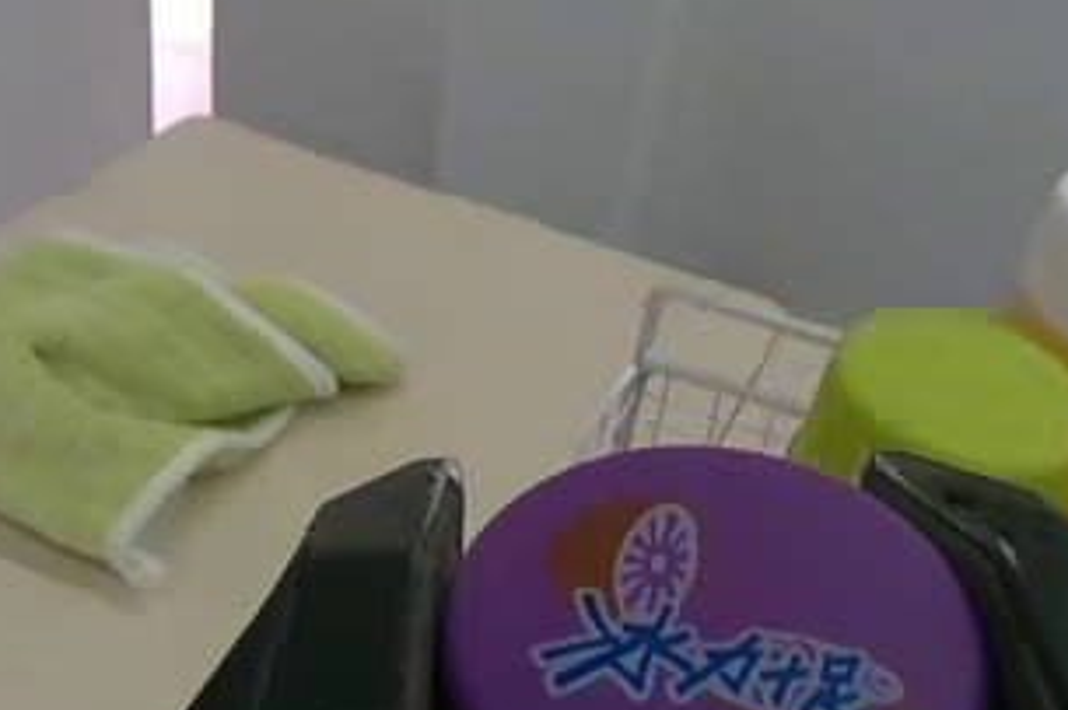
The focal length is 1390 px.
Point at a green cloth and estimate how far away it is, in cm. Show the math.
Location: (99, 372)
Edge pixels: (64, 548), (208, 268)
Size in pixels = √((208 − 64)² + (548 − 268)²) = 315 px
Real size ≈ 12.7 cm
Distance from the camera = focal length × real size ÷ size in pixels = 1390 × 12.7 ÷ 315 = 56.0 cm
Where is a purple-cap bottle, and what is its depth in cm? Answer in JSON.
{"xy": [716, 662], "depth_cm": 7.3}
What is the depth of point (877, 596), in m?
0.08
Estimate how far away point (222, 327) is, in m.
0.55
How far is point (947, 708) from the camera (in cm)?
7.0
